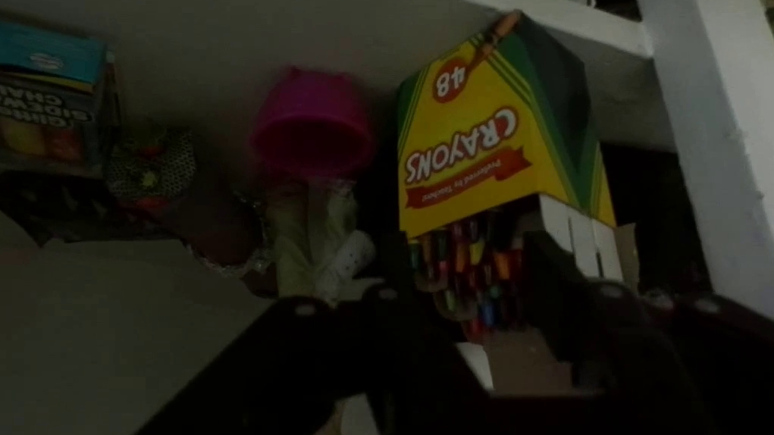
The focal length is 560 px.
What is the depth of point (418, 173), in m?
0.247
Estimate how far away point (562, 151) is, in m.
0.216
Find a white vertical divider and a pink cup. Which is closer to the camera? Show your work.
White vertical divider: at (769, 223), depth ~ 19.6 cm
Pink cup: at (311, 140), depth ~ 28.6 cm
Compare the depths: 19.6 < 28.6
Closer to the camera: white vertical divider
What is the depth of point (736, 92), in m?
0.221
